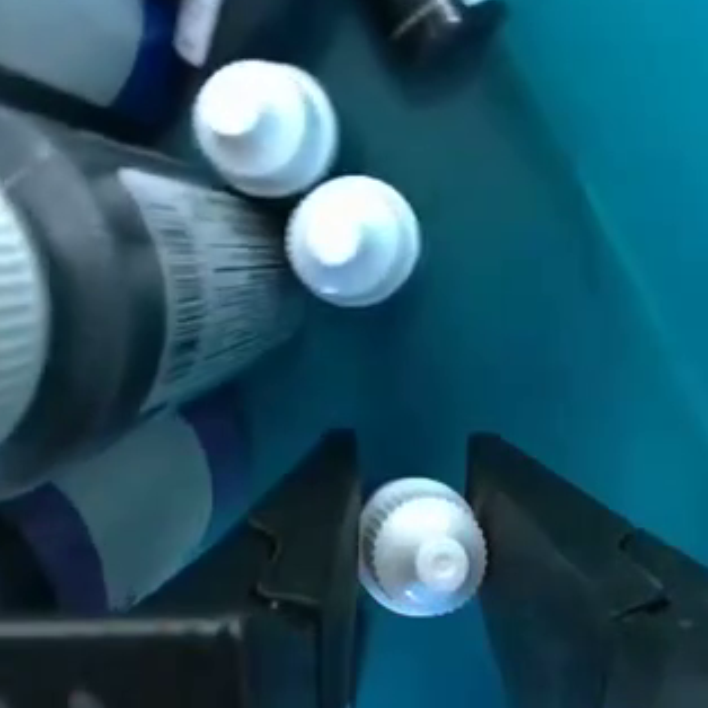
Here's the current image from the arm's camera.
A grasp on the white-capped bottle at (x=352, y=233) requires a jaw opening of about 0.018 m.
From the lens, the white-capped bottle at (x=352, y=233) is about 0.093 m away.
